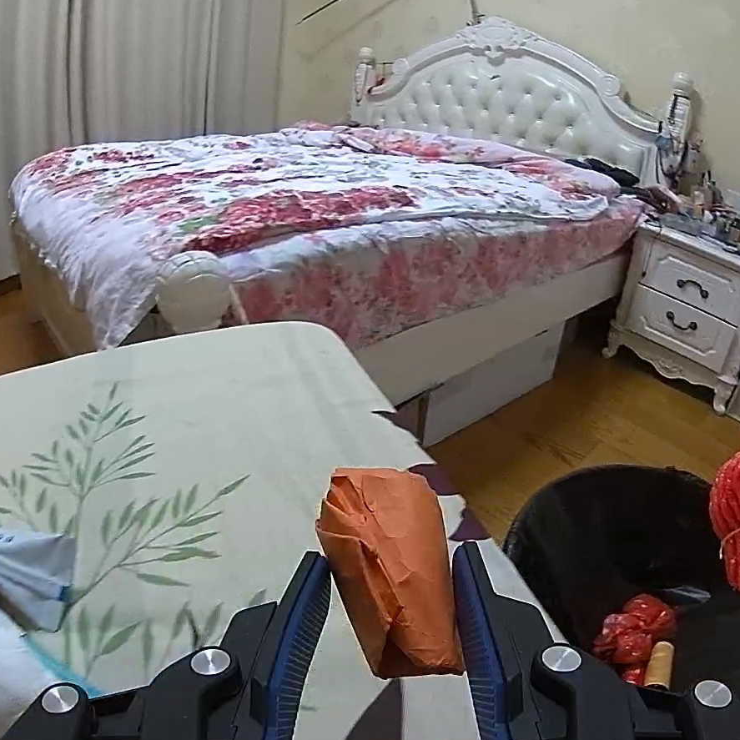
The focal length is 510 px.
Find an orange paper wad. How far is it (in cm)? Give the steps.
Pixel: (380, 523)
Edge pixels: (334, 580), (448, 564)
Apparent span = √((448 - 334)² + (580 - 564)²) = 115 px
Real span ≈ 2.6 cm
Distance = focal length × real span / apparent span = 510 × 2.6 / 115 = 11.5 cm
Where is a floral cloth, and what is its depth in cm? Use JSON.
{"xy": [365, 233], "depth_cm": 76.8}
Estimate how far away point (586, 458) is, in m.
1.322
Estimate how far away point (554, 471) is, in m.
1.270
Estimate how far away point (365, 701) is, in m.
0.175
